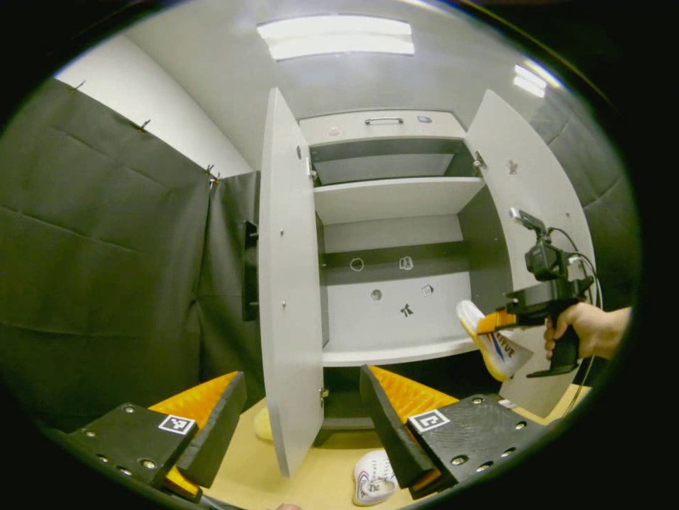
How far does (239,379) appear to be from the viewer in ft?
0.39

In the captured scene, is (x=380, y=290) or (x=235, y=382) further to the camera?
(x=380, y=290)

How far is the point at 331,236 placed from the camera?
0.79 meters

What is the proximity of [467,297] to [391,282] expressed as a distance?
26.5 cm

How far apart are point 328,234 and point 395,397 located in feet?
2.36

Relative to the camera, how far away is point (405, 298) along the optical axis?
688 mm

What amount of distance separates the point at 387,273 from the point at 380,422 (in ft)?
2.13

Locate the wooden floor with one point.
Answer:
(272, 482)

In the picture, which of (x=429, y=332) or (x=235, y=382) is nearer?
(x=235, y=382)

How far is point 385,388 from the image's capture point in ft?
0.37

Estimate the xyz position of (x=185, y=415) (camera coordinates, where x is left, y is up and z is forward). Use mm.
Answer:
(72, -93, 65)

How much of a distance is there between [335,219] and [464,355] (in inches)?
25.87

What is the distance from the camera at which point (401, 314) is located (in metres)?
0.68

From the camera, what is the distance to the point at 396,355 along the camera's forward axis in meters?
0.46

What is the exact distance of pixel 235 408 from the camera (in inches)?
3.87

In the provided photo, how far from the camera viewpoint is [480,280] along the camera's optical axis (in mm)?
583

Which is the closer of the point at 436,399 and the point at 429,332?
the point at 436,399

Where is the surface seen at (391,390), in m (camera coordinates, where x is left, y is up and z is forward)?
(-0.034, -0.089, 0.109)
